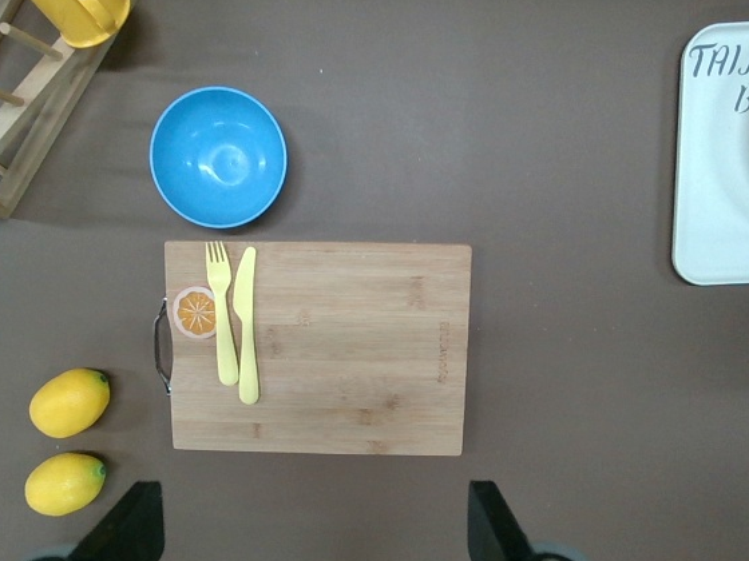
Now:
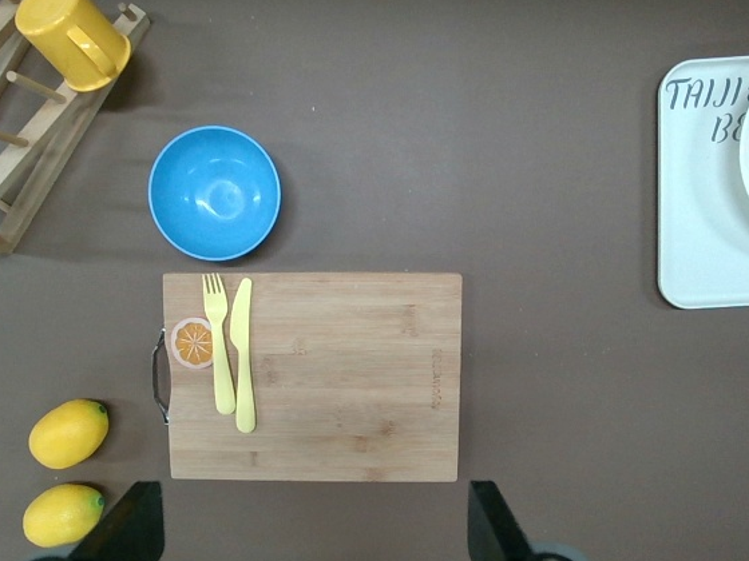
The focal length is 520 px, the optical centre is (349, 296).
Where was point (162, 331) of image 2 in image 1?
[164, 300]
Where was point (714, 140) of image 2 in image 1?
[737, 110]
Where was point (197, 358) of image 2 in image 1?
[199, 328]
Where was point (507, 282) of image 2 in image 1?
[518, 255]
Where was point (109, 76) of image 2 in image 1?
[107, 32]
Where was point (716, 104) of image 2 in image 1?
[741, 72]
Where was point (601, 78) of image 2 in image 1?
[622, 42]
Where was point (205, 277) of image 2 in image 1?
[208, 245]
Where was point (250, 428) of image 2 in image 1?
[254, 399]
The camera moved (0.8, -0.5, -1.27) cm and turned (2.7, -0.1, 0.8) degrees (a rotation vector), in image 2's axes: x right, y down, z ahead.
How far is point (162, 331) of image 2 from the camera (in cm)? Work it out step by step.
In image 1: (164, 300)
Lens distortion: small
Corrected for the turn = (164, 300) rotated by (-2.7, 0.1, -0.8) degrees = (165, 327)
Parallax in y = 327 - 331 = -4 px, too small to triangulate
Depth: about 58.9 cm
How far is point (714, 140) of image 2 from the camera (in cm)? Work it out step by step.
In image 1: (737, 110)
Lens distortion: small
Corrected for the turn = (737, 110) rotated by (-2.7, 0.1, -0.8) degrees = (730, 132)
Parallax in x = 730 - 714 = 16 px
Pixels from centre = 730 - 349 = 381 px
Depth = (focal length * move right - pixels from centre * move ahead) / parallax = (520 * 0.8 - 381 * (-1.27)) / 16 = (416 - (-483.87)) / 16 = 899.87 / 16 = 56.2 cm
